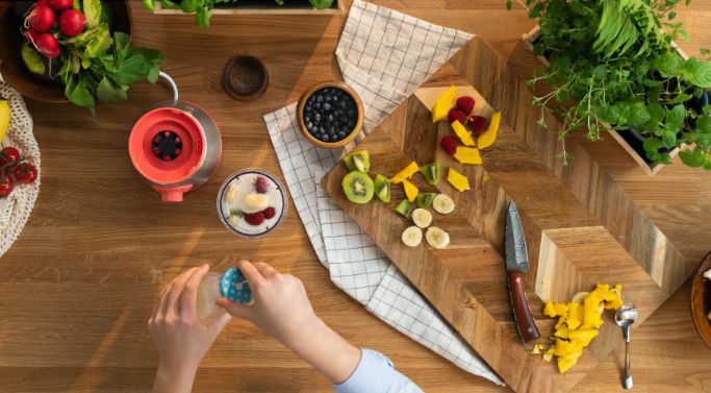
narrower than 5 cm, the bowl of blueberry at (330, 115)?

No

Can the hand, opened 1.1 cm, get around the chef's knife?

No

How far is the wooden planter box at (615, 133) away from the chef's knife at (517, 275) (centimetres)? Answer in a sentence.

Taking depth into account, the wooden planter box at (615, 133) and the chef's knife at (517, 275) are 24.0 cm apart.

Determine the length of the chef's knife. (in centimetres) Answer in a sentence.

Along its longest axis, the chef's knife measures 20.0 cm.

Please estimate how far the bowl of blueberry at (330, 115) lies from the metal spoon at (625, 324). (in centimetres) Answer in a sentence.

The direct distance between the bowl of blueberry at (330, 115) and the metal spoon at (625, 324) works out to 51.6 cm.

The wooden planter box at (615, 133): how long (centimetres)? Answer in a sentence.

Judging from the image, the wooden planter box at (615, 133) is about 26.5 cm long.

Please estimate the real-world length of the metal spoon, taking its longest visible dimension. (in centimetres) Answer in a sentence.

In the real world, the longest dimension of the metal spoon is about 12.0 cm.

